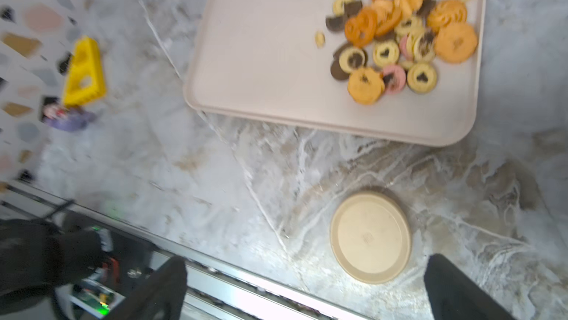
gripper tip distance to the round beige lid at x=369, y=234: 17 cm
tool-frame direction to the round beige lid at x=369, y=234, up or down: down
